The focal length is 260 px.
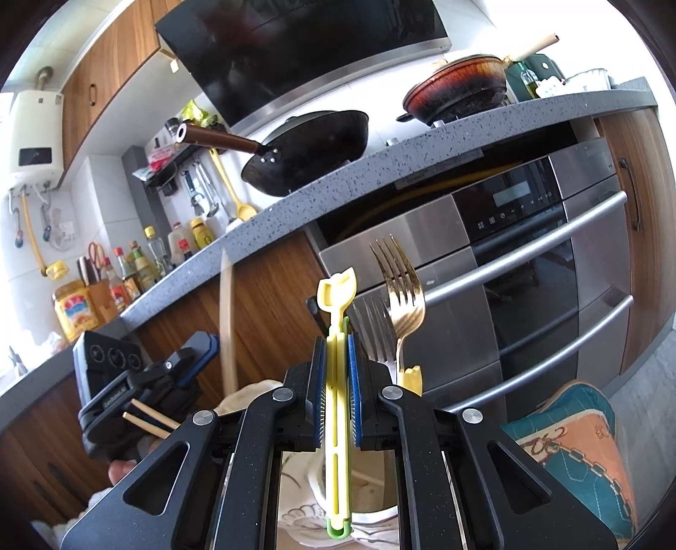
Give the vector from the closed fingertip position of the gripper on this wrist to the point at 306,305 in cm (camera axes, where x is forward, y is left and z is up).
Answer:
(23.2, 4.5, 0.0)

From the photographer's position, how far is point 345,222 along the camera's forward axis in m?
0.373

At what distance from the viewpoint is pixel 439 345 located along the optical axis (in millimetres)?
370

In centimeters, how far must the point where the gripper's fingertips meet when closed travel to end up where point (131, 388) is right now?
15.4

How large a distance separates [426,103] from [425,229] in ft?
1.310

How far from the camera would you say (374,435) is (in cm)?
6.5

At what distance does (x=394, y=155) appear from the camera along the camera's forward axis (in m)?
0.279

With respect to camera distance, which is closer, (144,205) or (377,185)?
(377,185)

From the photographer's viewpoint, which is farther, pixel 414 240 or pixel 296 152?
pixel 296 152

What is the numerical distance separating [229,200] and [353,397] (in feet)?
3.174

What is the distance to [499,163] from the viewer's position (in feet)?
1.148

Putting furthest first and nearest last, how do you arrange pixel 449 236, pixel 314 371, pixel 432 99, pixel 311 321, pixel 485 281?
pixel 432 99 → pixel 311 321 → pixel 449 236 → pixel 485 281 → pixel 314 371

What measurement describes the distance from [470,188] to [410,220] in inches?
3.85

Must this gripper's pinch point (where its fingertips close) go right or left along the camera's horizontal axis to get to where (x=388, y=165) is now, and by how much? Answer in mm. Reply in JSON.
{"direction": "right", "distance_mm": 58}

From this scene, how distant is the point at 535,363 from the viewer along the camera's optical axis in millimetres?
365

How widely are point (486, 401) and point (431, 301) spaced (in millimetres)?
219

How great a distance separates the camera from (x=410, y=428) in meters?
0.062

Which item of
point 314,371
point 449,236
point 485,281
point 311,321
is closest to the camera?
point 314,371

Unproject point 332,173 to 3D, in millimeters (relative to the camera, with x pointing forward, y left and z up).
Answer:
(294, 7, 127)

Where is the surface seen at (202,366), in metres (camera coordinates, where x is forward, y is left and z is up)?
(0.171, 0.103, -0.066)

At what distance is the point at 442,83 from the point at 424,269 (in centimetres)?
43.9

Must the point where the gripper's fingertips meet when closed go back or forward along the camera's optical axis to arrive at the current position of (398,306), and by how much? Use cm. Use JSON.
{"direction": "forward", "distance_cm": 2.3}

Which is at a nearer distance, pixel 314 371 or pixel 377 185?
pixel 314 371

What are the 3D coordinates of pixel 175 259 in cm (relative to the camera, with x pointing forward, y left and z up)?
(81.2, 59.3, 7.3)

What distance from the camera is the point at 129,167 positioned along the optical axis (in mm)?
822

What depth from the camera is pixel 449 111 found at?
0.480 meters

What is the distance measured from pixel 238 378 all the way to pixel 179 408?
10.40 inches
